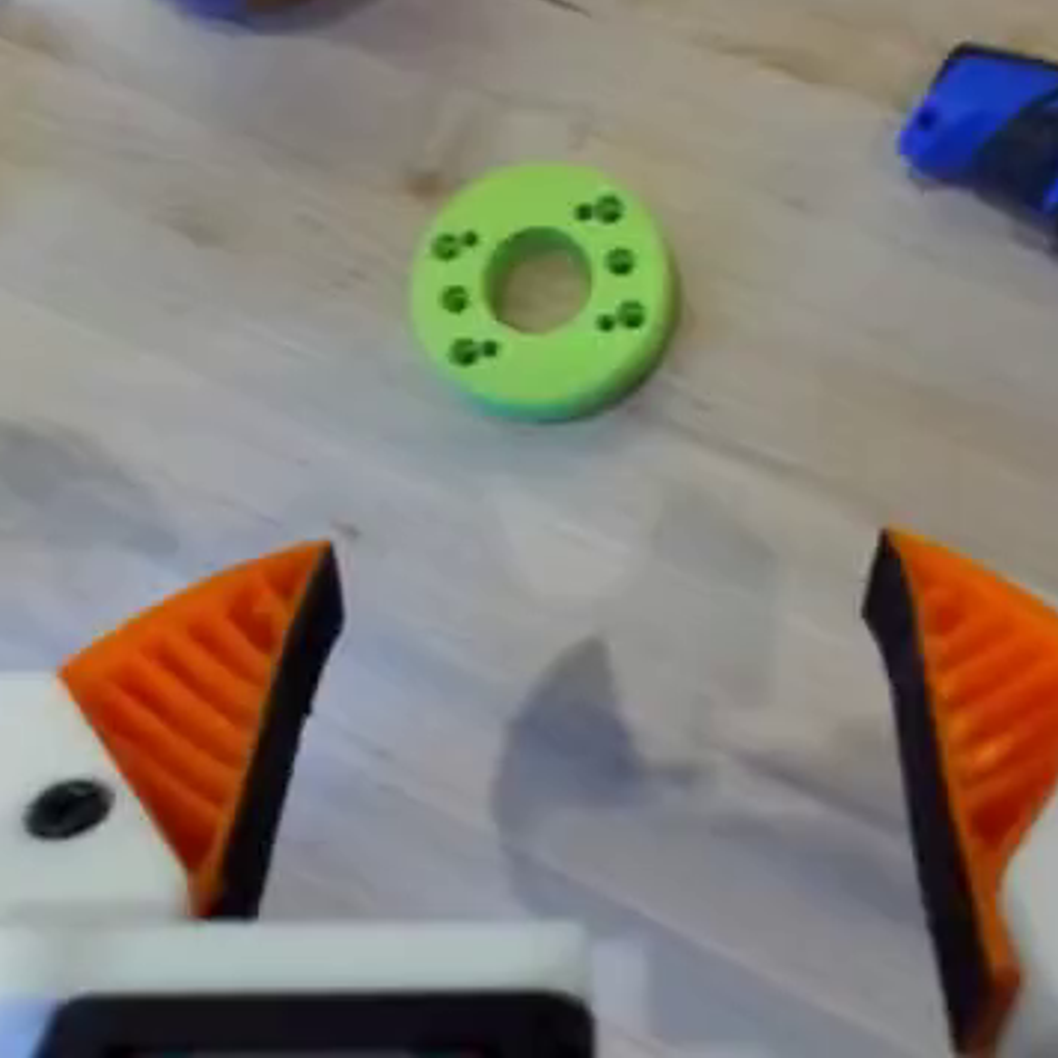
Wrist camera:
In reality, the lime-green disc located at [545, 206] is 9 centimeters wide.
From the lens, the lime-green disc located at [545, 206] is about 37 centimeters away.
